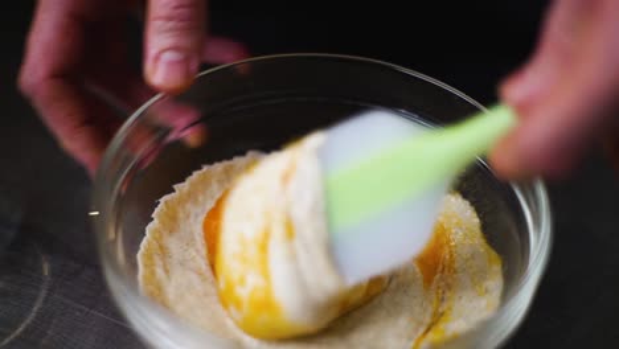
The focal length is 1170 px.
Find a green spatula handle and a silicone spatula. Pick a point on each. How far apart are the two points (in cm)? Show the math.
Green spatula handle: pixel (412, 167), depth ≈ 48.2 cm
Silicone spatula: pixel (396, 183), depth ≈ 48.3 cm
Gap in the image plane ≈ 0.9 cm
Depth gap = 48.3 - 48.2 = 0.1 cm
Total distance = √(gap in the image plane² + depth gap²) = √(0.9² + 0.1²) = 0.9 cm
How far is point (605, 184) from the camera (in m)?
0.65
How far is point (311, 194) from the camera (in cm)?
48.8
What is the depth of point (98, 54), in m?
0.65
